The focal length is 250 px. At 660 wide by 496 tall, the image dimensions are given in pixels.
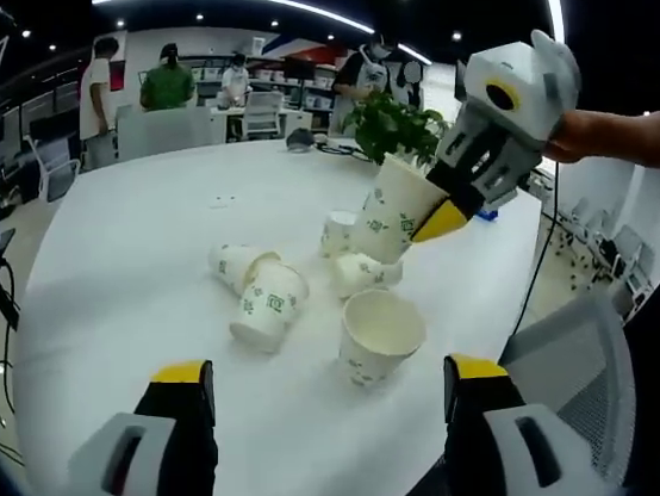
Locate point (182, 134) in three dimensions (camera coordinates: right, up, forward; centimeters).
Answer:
(-63.1, 48.7, 86.8)

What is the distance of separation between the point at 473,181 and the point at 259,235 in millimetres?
371

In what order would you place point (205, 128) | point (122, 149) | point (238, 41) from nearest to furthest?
point (122, 149) < point (205, 128) < point (238, 41)

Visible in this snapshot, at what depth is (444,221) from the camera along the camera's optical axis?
0.611 ft

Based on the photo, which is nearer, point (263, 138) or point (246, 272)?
point (246, 272)

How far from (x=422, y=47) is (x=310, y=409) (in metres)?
6.360

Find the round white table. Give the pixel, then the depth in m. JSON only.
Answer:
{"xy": [118, 281], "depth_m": 0.286}

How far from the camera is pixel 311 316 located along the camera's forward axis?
319 mm

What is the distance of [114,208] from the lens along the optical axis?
0.450 metres

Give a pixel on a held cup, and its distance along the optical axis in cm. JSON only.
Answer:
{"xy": [396, 206], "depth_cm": 19.1}

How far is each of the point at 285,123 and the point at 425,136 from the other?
260.3cm

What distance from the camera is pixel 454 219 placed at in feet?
0.602

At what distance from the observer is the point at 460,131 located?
17.7 cm

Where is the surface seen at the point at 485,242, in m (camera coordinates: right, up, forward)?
(0.414, 0.013, 0.580)

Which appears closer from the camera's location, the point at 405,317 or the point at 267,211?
the point at 405,317

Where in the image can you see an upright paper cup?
[377, 336]

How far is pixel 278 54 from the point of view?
13.581 ft

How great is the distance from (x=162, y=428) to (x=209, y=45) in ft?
16.908

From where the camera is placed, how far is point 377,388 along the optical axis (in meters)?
0.244

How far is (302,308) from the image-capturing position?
0.327 meters
